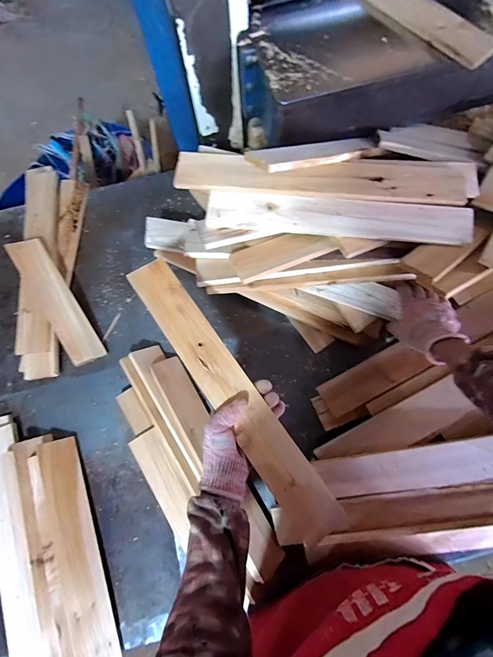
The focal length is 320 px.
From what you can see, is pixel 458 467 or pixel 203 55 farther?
pixel 203 55

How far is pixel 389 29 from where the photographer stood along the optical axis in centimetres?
59.6

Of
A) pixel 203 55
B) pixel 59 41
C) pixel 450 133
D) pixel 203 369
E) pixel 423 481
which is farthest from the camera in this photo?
pixel 59 41

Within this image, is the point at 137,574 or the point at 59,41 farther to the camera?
the point at 59,41

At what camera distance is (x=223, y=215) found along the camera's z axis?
1.967 ft

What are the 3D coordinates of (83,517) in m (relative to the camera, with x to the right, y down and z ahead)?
(-0.316, 0.366, 0.611)

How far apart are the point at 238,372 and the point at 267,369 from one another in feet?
0.694

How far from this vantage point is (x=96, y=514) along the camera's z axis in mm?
629

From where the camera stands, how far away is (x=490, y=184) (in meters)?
0.603

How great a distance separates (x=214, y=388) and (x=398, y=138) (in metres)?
0.609

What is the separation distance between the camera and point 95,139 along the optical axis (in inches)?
44.20

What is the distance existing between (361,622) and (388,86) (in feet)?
2.587

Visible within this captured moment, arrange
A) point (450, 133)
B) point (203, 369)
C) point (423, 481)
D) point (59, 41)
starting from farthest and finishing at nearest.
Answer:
point (59, 41)
point (450, 133)
point (423, 481)
point (203, 369)

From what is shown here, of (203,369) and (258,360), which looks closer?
(203,369)

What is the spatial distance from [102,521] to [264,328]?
512mm

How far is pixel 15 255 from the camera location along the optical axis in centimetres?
68.6

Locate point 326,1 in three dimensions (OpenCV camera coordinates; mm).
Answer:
(156, -642, 621)

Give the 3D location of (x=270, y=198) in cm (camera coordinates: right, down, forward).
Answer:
(4.5, -24.3, 59.2)

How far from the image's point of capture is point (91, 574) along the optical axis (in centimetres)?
58.2

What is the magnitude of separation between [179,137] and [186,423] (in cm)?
67.2

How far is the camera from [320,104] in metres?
0.577

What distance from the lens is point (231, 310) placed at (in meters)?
0.734

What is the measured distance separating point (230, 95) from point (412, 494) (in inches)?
34.13
